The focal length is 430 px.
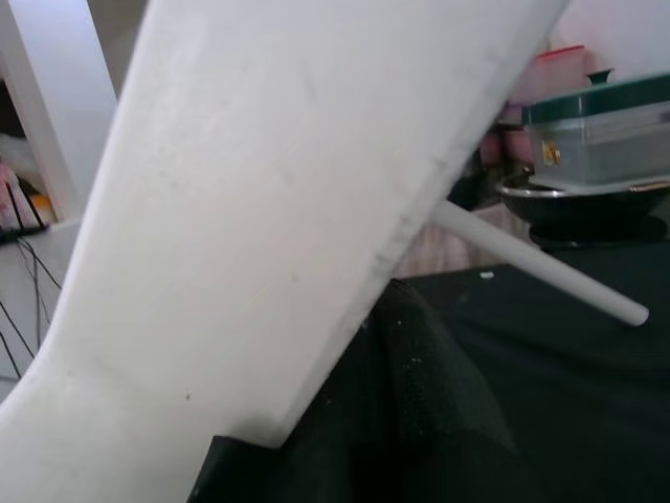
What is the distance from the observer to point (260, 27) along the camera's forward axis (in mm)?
63

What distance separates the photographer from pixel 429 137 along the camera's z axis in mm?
67

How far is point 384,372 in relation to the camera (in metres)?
0.07

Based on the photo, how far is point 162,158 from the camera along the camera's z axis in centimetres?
6.8

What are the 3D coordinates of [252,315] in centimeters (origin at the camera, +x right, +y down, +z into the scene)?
(-1.3, 1.0, 6.5)

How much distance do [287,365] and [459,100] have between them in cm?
4.8

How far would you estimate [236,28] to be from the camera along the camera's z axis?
0.06 m

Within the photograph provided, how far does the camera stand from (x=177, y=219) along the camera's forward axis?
0.07 m

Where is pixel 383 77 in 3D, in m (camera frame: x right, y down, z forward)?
(0.007, -0.026, 0.065)

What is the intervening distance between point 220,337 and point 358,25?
0.05 meters

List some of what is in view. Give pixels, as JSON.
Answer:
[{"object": "green-lidded container", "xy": [601, 137]}]

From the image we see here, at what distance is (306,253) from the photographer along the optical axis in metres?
0.07

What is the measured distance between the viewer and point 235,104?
2.61 inches

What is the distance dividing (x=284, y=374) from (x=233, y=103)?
0.04 meters

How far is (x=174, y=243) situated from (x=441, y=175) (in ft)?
0.14
